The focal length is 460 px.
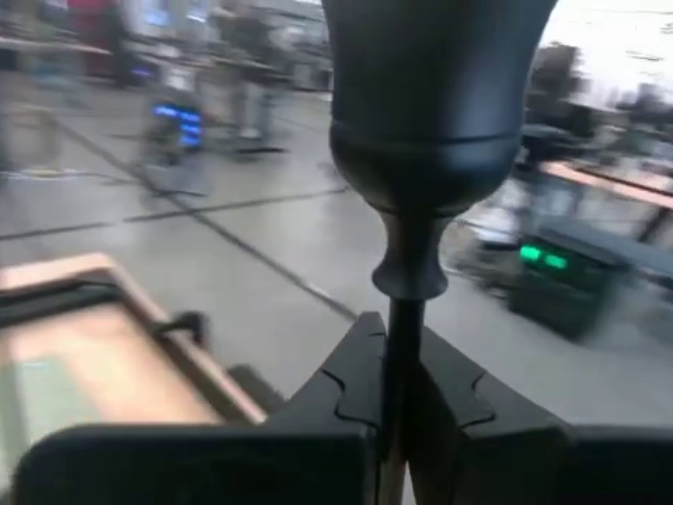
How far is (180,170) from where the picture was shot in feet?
12.201

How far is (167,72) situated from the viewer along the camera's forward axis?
197.26 inches

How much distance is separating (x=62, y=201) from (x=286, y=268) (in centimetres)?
177.9

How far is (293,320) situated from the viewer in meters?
2.375

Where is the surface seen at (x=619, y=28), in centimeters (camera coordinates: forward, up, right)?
(313.5, 156.0, 197.2)

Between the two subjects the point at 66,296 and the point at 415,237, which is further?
the point at 66,296

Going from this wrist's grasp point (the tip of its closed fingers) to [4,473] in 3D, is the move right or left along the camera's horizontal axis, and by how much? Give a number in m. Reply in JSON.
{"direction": "left", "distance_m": 0.221}

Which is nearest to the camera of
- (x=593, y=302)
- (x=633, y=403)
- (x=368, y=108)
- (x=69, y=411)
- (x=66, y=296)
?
(x=368, y=108)

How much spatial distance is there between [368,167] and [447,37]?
0.022m

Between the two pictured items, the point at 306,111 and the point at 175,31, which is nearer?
the point at 175,31

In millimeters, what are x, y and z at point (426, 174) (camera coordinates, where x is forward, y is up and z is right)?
(69, 12, 14)

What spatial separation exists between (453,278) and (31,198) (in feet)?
9.955

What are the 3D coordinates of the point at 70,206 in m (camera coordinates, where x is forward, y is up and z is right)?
(3.269, 0.322, -1.884)

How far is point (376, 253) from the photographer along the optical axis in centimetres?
332.7

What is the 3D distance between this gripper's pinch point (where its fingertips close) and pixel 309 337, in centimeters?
219.5

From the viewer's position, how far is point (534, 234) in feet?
8.780

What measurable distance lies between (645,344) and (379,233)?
6.377 ft

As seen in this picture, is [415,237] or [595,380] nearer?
[415,237]

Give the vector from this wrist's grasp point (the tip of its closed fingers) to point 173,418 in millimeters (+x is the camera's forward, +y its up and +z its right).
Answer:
(420, -173, -202)

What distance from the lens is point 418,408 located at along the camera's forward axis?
77 millimetres

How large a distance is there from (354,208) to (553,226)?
1882mm

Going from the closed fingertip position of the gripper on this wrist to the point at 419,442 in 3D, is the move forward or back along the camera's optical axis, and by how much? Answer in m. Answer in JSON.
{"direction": "back", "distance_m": 0.032}

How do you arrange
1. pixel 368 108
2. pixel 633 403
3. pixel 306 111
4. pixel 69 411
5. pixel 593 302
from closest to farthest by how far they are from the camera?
pixel 368 108 → pixel 69 411 → pixel 633 403 → pixel 593 302 → pixel 306 111

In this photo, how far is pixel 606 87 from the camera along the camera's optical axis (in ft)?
10.437

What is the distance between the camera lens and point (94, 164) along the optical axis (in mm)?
4069

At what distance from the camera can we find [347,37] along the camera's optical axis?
6.8 cm
